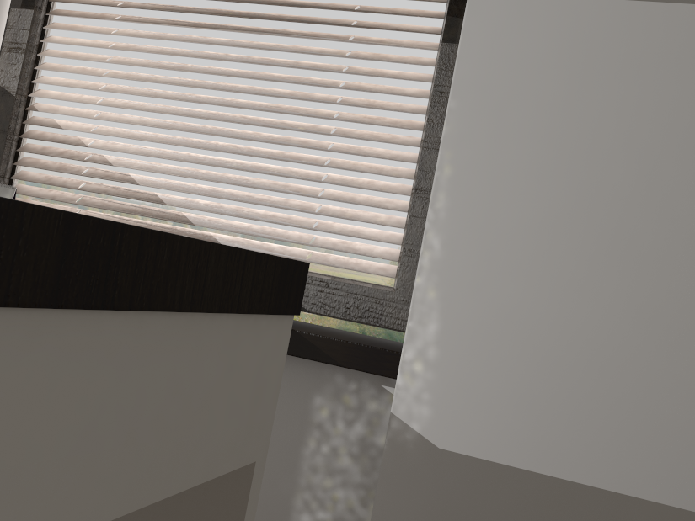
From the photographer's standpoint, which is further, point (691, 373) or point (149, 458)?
point (691, 373)

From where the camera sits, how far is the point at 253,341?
666 mm

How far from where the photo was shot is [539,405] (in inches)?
45.6

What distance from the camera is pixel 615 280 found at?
3.73ft

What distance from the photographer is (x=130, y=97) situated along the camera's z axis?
398 inches

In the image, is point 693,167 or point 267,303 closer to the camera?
point 267,303

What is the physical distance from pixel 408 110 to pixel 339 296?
421mm

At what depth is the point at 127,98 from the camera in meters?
10.1

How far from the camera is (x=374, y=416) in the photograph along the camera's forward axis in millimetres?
1356

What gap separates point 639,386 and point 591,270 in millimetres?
189

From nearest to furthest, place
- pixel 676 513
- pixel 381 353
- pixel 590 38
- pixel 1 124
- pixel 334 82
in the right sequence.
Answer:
1. pixel 676 513
2. pixel 590 38
3. pixel 381 353
4. pixel 334 82
5. pixel 1 124

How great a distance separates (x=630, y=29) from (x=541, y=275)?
1.36 ft

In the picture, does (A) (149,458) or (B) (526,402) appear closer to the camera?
(A) (149,458)

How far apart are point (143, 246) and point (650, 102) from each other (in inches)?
36.5

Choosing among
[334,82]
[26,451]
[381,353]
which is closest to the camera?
[26,451]

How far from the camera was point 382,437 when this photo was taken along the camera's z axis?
135 centimetres

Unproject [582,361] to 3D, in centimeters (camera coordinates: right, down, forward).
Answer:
(36, 16, 114)

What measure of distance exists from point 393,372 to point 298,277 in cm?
61

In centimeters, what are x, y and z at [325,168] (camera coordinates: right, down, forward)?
(-34, -144, 1174)

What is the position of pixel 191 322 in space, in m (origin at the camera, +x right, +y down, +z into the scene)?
(-0.12, 0.05, 0.56)

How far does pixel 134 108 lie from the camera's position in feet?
5.88

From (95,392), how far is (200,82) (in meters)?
1.39

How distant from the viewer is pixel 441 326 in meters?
1.22
